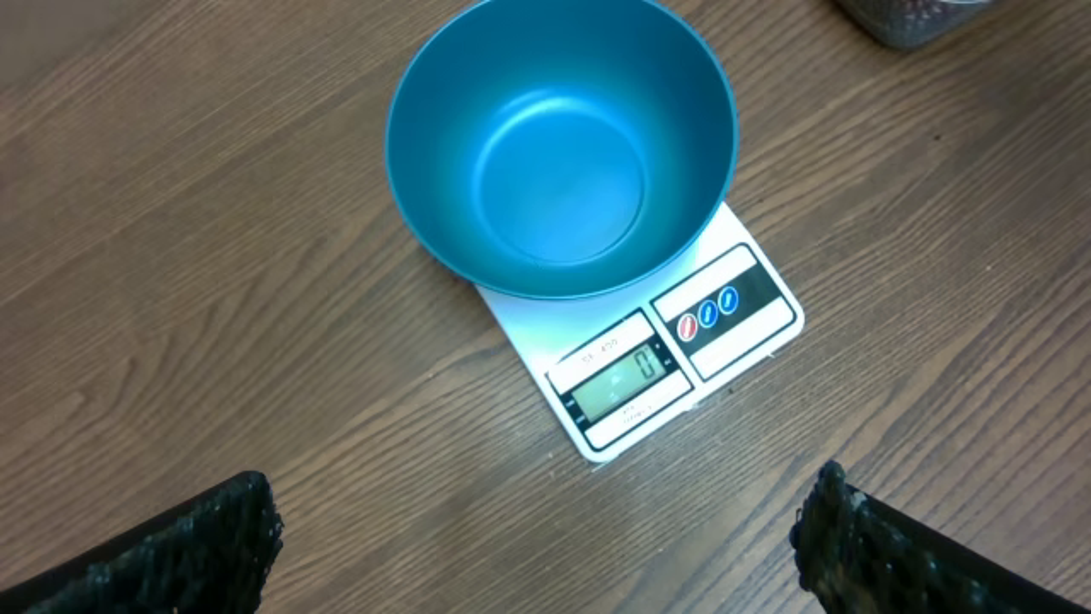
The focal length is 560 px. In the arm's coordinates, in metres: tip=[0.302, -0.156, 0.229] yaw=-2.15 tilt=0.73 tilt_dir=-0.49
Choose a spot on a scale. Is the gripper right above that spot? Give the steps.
Scale: pixel (634, 350)
Going straight down, the gripper lands at: (574, 473)
Error right in the picture: about 0.034 m
Error up in the picture: about 0.068 m
Picture right, in the arm's axes = (cos(yaw), sin(yaw)) = (cos(-2.15), sin(-2.15)) = (-0.547, -0.837)
Picture up, in the arm's axes = (-sin(yaw), cos(yaw)) = (0.837, -0.547)
Move = error right * picture right + error up * picture up = 0.034 * (-0.547, -0.837) + 0.068 * (0.837, -0.547) = (0.038, -0.066) m
Goal = tip + move = (0.302, -0.156) + (0.038, -0.066) = (0.340, -0.222) m
Length of the move = sqrt(0.038^2 + (-0.066)^2) = 0.076 m
Lined up (within 0.02 m)? 0.076 >= 0.02, so no
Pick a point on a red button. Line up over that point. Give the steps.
Red button: pixel (687, 324)
Going straight down, the gripper lands at: (574, 473)
Error right in the picture: about 0.066 m
Error up in the picture: about 0.082 m
Picture right, in the arm's axes = (cos(yaw), sin(yaw)) = (cos(-2.15), sin(-2.15)) = (-0.547, -0.837)
Picture up, in the arm's axes = (-sin(yaw), cos(yaw)) = (0.837, -0.547)
Move = error right * picture right + error up * picture up = 0.066 * (-0.547, -0.837) + 0.082 * (0.837, -0.547) = (0.033, -0.100) m
Goal = tip + move = (0.302, -0.156) + (0.033, -0.100) = (0.335, -0.256) m
Length of the move = sqrt(0.033^2 + (-0.100)^2) = 0.105 m
Lined up before the move (within 0.02 m)? 0.105 >= 0.02, so no
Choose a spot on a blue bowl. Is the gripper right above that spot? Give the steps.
Blue bowl: pixel (563, 128)
Going straight down, the gripper lands at: (574, 473)
Error right in the picture: about -0.006 m
Error up in the picture: about 0.199 m
Picture right, in the arm's axes = (cos(yaw), sin(yaw)) = (cos(-2.15), sin(-2.15)) = (-0.547, -0.837)
Picture up, in the arm's axes = (-sin(yaw), cos(yaw)) = (0.837, -0.547)
Move = error right * picture right + error up * picture up = -0.006 * (-0.547, -0.837) + 0.199 * (0.837, -0.547) = (0.170, -0.104) m
Goal = tip + move = (0.302, -0.156) + (0.170, -0.104) = (0.472, -0.260) m
Length of the move = sqrt(0.170^2 + (-0.104)^2) = 0.199 m
Lined up (within 0.02 m)? 0.199 >= 0.02, so no
